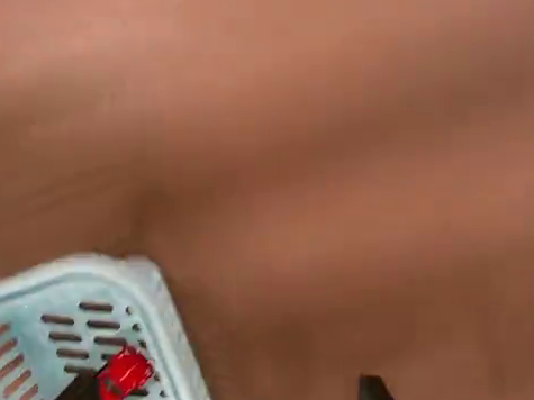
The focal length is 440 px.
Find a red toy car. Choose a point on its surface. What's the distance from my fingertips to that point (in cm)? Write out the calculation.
Where the fingertips would meet: pixel (232, 381), depth ≈ 15.6 cm
Red toy car: pixel (127, 371), depth ≈ 47.4 cm
Forward = object depth − fingertip depth = 47.4 − 15.6 = 31.8 cm
Right of the fingertips ≈ -13.2 cm
Down from the fingertips ≈ 9.3 cm
Total distance = √(forward² + right² + down²) = √(31.8² + (-13.2)² + 9.3²) = 35.7 cm
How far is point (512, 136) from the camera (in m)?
0.47
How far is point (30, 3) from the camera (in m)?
0.44
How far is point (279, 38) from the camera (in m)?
0.45
